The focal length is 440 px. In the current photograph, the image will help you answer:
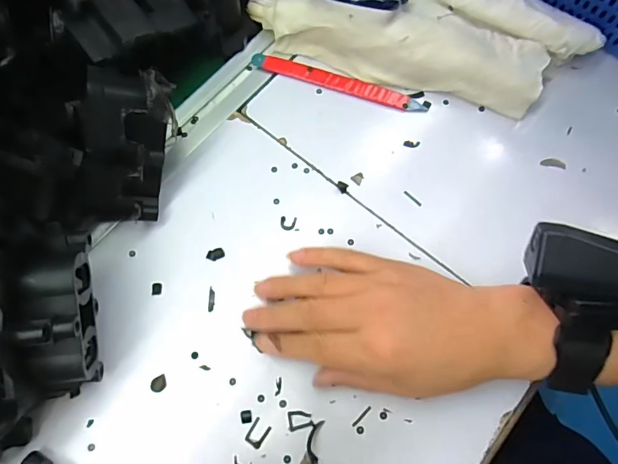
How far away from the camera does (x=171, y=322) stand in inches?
12.30

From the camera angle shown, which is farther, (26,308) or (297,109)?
(297,109)

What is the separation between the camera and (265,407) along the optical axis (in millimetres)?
294

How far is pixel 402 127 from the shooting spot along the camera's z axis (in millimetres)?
359

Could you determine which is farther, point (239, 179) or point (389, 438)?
point (239, 179)

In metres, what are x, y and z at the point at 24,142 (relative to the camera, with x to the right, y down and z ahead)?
(-0.183, -0.057, 0.284)

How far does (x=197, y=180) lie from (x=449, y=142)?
204 millimetres

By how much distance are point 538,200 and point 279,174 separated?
0.201 metres

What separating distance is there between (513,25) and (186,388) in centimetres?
37.4

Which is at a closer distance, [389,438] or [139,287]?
[389,438]

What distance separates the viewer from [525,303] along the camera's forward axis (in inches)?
10.29

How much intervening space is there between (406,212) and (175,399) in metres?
0.212

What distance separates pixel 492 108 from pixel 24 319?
36.1cm

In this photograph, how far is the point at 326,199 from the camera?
341 mm

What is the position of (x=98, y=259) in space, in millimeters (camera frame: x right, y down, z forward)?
(-155, 20, 324)

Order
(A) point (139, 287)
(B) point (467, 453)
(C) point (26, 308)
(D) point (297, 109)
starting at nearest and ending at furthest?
(C) point (26, 308), (B) point (467, 453), (A) point (139, 287), (D) point (297, 109)

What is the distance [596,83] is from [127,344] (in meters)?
0.424

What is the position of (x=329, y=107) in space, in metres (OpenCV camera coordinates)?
(0.017, -0.103, 0.365)

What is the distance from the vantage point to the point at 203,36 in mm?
354

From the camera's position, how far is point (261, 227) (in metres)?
0.334

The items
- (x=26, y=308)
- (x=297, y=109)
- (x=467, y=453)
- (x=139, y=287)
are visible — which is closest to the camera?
(x=26, y=308)

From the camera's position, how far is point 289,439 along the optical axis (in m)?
0.289

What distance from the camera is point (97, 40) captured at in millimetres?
306
